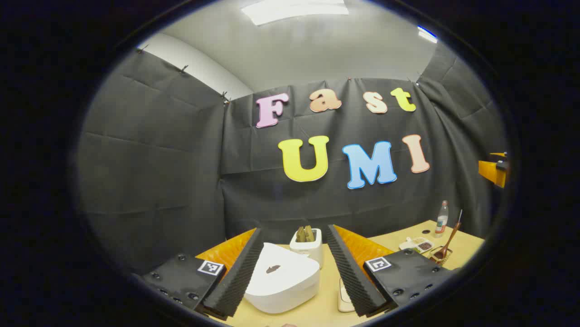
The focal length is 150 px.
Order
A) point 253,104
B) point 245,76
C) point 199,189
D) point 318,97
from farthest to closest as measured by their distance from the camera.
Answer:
point 245,76, point 253,104, point 318,97, point 199,189

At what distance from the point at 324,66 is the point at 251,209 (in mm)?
2680

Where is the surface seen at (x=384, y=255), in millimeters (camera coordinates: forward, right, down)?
(69, 67, 73)

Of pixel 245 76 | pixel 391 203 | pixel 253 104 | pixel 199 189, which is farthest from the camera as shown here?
pixel 245 76

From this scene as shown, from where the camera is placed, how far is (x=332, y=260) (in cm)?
49.3

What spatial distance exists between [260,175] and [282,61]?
7.734 ft

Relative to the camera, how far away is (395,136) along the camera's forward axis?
0.790 meters

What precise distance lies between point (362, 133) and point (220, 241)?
1.389 meters

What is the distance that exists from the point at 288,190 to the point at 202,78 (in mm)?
2184

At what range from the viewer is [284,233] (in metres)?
0.901

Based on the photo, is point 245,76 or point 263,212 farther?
point 245,76

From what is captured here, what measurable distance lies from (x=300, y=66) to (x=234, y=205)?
265.3 centimetres

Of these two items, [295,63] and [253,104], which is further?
[295,63]

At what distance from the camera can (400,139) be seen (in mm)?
775

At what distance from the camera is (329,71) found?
202.3 centimetres

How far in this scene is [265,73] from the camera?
230.9cm

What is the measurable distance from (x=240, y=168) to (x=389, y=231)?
1205mm

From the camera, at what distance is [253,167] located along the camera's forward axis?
105.0 centimetres

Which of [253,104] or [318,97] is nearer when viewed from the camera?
[318,97]

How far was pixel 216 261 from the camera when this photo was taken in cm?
7.2

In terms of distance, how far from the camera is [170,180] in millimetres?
662

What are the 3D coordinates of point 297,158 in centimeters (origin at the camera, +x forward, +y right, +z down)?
(96.6, 4.9, -5.8)

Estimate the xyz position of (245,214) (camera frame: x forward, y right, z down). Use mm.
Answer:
(993, -336, 413)
